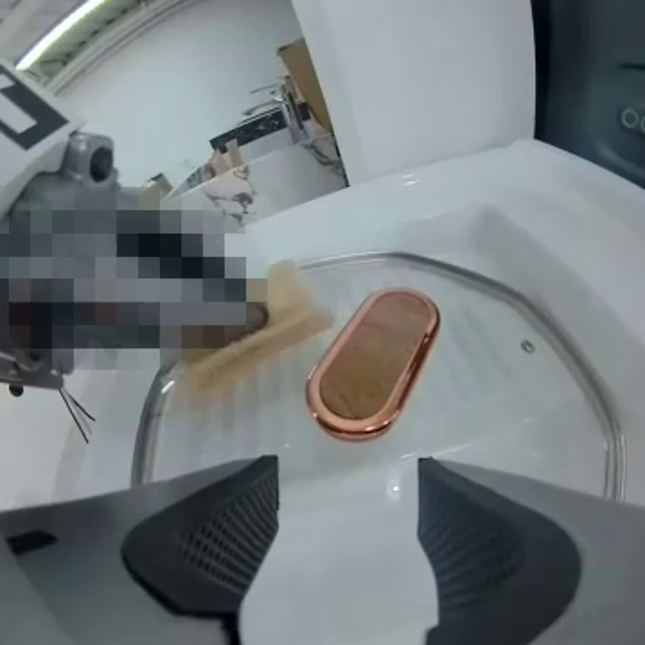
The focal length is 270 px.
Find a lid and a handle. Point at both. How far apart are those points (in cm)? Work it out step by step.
Lid: pixel (539, 381), depth: about 16.6 cm
Handle: pixel (374, 362), depth: about 10.3 cm
Offset in the image plane: about 12.9 cm
Depth offset = 16.6 - 10.3 = 6.3 cm
Total distance = sqrt(offset in the image plane^2 + depth offset^2) = sqrt(12.9^2 + 6.3^2) = 14.4 cm
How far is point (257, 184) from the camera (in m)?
0.553
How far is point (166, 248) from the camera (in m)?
0.139
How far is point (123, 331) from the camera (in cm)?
9.9
